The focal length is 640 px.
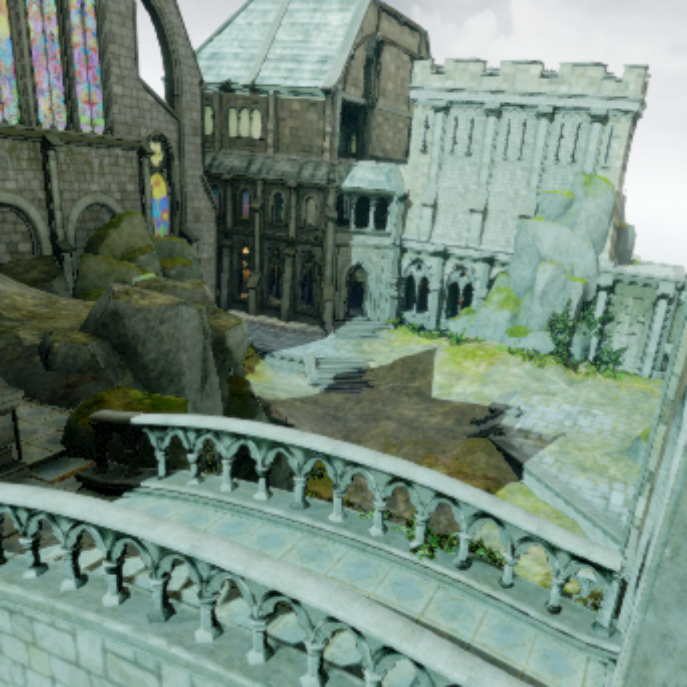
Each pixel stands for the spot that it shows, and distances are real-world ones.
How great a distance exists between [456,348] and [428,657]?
3470 centimetres

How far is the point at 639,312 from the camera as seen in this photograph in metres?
38.5

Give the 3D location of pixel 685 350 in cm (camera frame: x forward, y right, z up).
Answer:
(1028, 566, -13)

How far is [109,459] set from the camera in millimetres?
12778

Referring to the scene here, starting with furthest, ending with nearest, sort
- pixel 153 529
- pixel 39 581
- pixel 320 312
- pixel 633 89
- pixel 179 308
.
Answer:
1. pixel 320 312
2. pixel 633 89
3. pixel 179 308
4. pixel 39 581
5. pixel 153 529

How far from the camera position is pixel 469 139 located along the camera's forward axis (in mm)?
42400

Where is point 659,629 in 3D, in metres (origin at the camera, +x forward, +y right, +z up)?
(3.89, 2.11, -1.90)

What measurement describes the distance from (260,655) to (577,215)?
3689cm

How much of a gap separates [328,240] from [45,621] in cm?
3715

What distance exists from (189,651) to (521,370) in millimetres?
32108

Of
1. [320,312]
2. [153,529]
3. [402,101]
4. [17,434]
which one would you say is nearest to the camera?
[153,529]

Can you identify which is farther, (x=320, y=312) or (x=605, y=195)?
(x=320, y=312)

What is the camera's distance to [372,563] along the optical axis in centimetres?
898

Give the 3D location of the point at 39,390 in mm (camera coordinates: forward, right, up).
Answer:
(15409, -6949, -1186)

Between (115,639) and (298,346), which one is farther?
(298,346)

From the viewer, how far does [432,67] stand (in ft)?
141

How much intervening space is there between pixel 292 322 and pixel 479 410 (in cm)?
1726

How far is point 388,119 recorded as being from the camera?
164ft

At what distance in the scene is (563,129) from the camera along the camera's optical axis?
3965 cm

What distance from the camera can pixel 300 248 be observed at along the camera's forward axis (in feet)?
147

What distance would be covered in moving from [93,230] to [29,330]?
1722 centimetres

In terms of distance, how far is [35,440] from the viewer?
13190 mm

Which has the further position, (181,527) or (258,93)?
(258,93)
